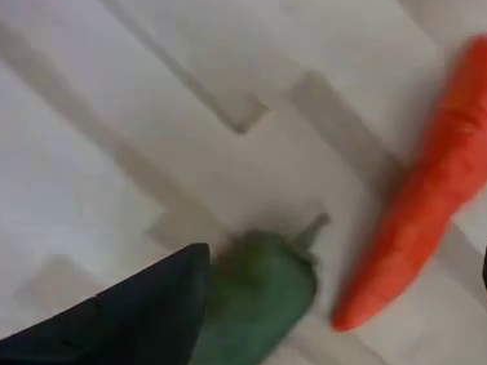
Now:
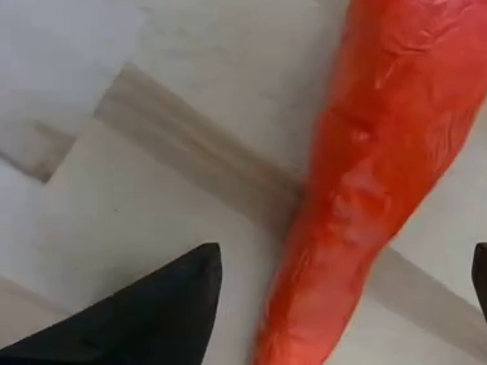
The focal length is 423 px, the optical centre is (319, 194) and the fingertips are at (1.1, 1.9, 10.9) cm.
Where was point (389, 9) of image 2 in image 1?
out of view
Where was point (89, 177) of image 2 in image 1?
[270, 137]
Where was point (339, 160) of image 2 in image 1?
[446, 145]
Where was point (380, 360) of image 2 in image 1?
[433, 309]
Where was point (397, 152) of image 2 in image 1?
[481, 147]
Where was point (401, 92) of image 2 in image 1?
out of view
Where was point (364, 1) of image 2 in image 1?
[478, 50]
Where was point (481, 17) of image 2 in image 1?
out of view
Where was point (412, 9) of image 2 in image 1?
out of view
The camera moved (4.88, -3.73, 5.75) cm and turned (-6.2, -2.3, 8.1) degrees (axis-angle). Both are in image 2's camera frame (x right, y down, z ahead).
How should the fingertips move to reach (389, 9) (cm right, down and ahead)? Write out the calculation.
Match in image 1: out of view, so can't triangulate
Estimated depth ≈ 9.1 cm
Right of the camera = (x - centre x) × depth / focal length = (389 - 319) × 9.1 / 423 = 1.5 cm
Down from the camera = (y - centre y) × depth / focal length = (9 - 194) × 9.1 / 423 = -4.0 cm
Offset = (right, down, depth) - fingertips = (1.5, -4.0, 9.1) - (1.1, 1.9, 10.9) = (0.4, -5.9, -1.8) cm
Is that point where the fingertips would close? no
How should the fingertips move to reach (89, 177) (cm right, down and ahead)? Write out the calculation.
Match in image 1: (270, 137)
Lens distortion: small
With the camera's turn undone = (270, 137) rotated by (6.2, 2.3, -8.1) degrees = (275, 96)
Parallax in x = 275 - 89 = 186 px
Pixels from centre = 275 - 319 = -44 px
Depth = (focal length × move right - pixels from centre × move ahead) / parallax = (423 × 4.88 - (-44) × 5.75) / 186 = (2064.24 - (-253)) / 186 = 2317.24 / 186 = 12.5 cm
Right of the camera = (x - centre x) × depth / focal length = (89 - 319) × 12.5 / 423 = -6.8 cm
Down from the camera = (y - centre y) × depth / focal length = (177 - 194) × 12.5 / 423 = -0.5 cm
Offset = (right, down, depth) - fingertips = (-6.8, -0.5, 12.5) - (1.1, 1.9, 10.9) = (-7.9, -2.4, 1.6) cm
Is that point where the fingertips would close? no
